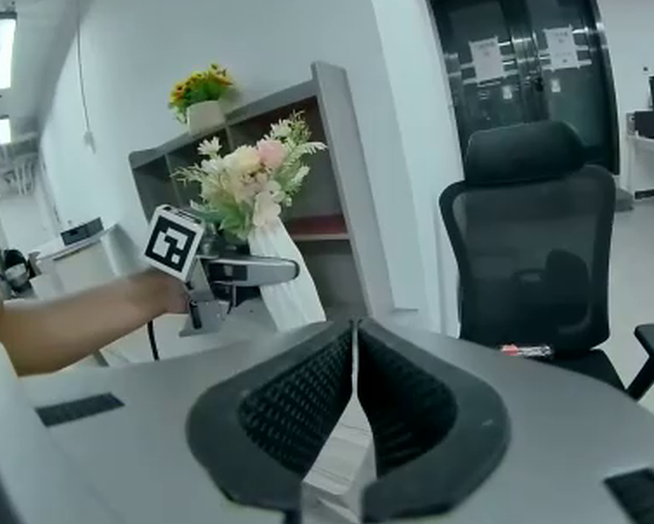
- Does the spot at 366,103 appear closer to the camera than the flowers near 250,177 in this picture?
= No
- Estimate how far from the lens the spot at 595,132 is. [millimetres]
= 1501
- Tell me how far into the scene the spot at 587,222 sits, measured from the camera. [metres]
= 0.471
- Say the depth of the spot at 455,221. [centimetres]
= 65.2
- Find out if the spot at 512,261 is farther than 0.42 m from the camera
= Yes
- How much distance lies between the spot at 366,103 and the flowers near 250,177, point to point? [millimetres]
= 294
